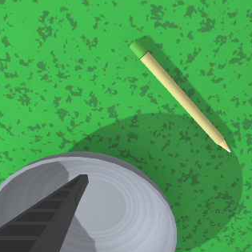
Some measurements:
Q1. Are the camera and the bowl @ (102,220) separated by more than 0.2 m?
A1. yes

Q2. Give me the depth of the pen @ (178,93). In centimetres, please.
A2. roughly 24.2 cm

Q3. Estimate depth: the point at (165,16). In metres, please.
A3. roughly 0.228 m

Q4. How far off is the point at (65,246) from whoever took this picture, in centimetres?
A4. roughly 31.8 cm

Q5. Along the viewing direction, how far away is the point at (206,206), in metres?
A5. roughly 0.297 m

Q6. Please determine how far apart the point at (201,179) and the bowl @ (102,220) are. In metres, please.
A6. roughly 0.118 m

